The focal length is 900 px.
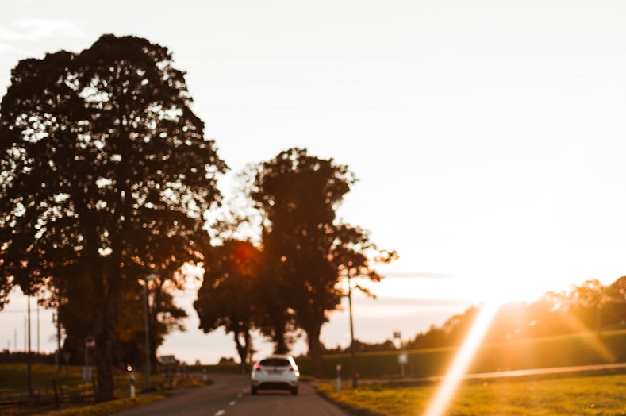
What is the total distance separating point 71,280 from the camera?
35.2 meters

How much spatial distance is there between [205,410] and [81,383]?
44.8 metres

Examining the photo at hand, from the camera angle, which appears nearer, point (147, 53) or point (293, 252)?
point (147, 53)

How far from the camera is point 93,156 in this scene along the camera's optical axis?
35094 mm

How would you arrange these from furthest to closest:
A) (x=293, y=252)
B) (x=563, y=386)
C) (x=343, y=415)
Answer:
1. (x=293, y=252)
2. (x=563, y=386)
3. (x=343, y=415)

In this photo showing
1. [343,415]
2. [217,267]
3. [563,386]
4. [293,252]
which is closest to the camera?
[343,415]

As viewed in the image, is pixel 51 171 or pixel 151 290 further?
pixel 151 290

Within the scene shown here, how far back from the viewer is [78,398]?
36477 mm

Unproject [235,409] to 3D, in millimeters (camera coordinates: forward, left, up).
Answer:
(24123, 2092, -5411)

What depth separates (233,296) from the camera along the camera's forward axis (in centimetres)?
7424

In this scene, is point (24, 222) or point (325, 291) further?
point (325, 291)

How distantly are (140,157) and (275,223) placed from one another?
28093 mm

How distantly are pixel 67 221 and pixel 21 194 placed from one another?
6.75 ft

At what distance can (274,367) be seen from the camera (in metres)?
35.9

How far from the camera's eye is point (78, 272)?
113 ft

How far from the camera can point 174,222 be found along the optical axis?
36.6 metres

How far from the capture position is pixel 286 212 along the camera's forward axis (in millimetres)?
63362

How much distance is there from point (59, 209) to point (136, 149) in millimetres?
3823

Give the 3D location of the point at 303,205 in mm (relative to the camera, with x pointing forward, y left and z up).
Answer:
(62356, 661, 191)

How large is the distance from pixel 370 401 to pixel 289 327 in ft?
163

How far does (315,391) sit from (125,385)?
24504mm

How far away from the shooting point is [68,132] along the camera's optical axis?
3527cm

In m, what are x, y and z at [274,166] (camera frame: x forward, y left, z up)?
(65.06, 2.81, 3.01)
